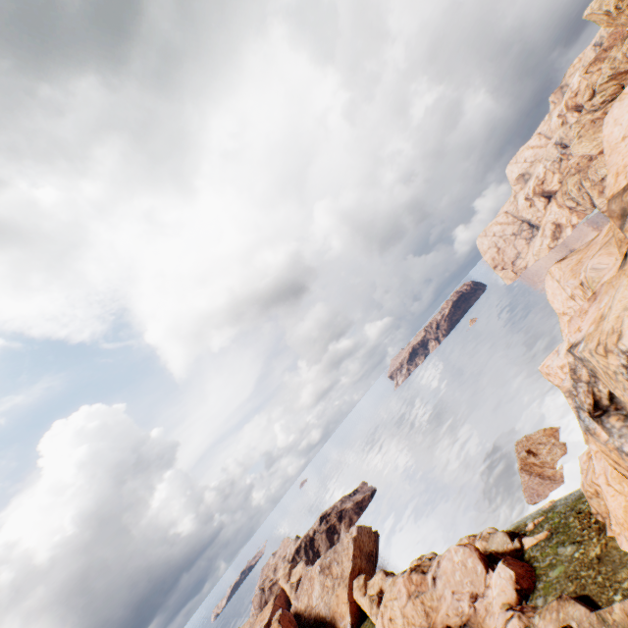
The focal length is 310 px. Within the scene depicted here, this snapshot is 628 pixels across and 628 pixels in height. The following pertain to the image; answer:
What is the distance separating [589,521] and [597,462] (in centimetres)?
956

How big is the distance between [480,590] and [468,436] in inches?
1906

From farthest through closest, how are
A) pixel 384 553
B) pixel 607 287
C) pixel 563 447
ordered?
1. pixel 384 553
2. pixel 563 447
3. pixel 607 287

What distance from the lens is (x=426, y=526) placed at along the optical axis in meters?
65.6

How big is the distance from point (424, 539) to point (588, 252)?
59320 millimetres

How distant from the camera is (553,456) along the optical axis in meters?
48.1

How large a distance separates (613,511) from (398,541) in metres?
56.2

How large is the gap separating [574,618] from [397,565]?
48944 mm

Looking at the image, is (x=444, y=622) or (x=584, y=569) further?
(x=444, y=622)

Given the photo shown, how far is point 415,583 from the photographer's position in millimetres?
39406

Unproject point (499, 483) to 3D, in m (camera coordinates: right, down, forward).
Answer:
(32.61, 29.68, 55.06)

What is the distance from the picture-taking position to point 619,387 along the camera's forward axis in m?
14.2

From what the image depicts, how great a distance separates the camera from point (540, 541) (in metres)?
36.6

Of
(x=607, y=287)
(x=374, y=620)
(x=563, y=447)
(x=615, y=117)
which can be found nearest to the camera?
(x=607, y=287)

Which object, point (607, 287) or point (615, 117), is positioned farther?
point (615, 117)

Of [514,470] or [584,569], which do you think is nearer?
[584,569]

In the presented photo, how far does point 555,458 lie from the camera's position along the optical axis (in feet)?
156

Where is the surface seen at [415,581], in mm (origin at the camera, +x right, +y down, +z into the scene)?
(12796, 33690, 39562)

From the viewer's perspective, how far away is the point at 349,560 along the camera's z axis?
69750mm

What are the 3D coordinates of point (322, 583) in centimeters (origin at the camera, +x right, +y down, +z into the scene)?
(197, 6364, 7419)

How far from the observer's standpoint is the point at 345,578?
65.4 m

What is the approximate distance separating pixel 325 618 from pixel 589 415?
75.9 meters

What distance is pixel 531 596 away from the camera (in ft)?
100
